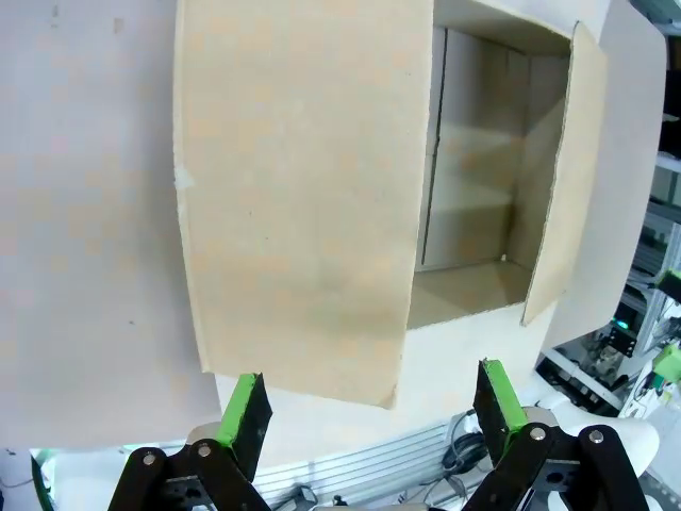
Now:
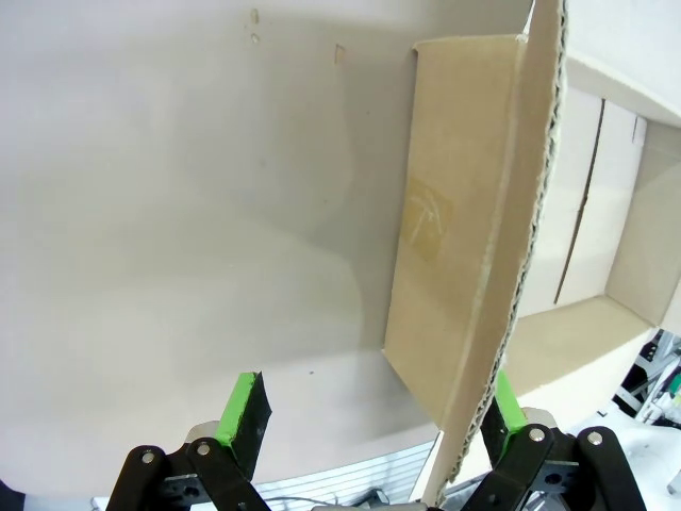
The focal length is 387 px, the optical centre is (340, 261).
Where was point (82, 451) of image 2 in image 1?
out of view
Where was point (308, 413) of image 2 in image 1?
[139, 367]
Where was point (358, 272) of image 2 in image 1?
[150, 216]
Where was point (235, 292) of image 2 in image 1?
[49, 235]
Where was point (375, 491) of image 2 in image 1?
[299, 487]
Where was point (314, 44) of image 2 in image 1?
[94, 22]
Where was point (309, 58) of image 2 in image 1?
[89, 34]
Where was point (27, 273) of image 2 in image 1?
out of view
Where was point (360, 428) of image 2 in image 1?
[202, 392]
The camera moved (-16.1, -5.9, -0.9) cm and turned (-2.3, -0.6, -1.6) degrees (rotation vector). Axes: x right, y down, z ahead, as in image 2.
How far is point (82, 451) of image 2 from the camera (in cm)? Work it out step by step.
Match in image 1: out of view, so can't triangulate
Depth ≈ 27.2 cm
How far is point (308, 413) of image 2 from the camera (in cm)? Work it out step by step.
Match in image 1: (139, 367)
Lens distortion: too large to triangulate
Depth ≈ 34.0 cm
